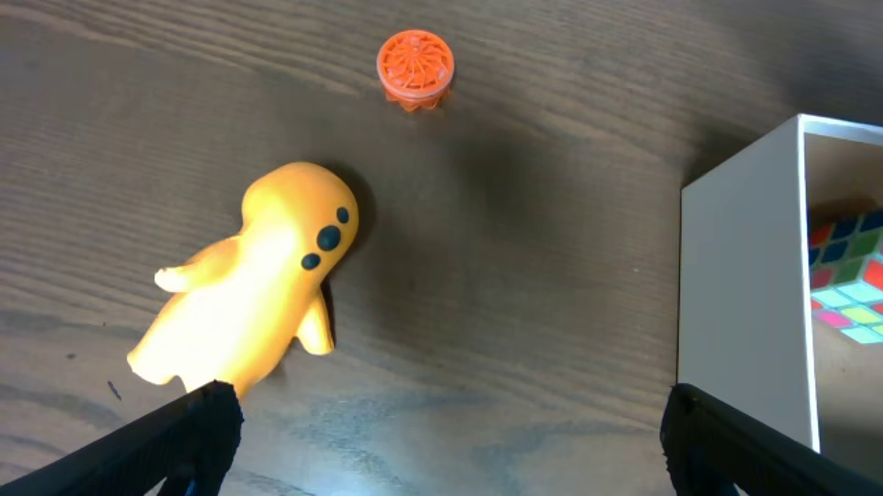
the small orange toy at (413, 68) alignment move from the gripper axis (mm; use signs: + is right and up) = (-21, 49)
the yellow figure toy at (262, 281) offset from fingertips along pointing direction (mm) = 120
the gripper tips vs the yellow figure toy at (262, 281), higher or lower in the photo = lower
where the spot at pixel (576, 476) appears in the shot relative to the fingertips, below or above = below
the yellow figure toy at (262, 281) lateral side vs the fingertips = left
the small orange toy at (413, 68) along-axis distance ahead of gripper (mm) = 248
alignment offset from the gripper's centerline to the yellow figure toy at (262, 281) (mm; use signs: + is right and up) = (-89, -40)
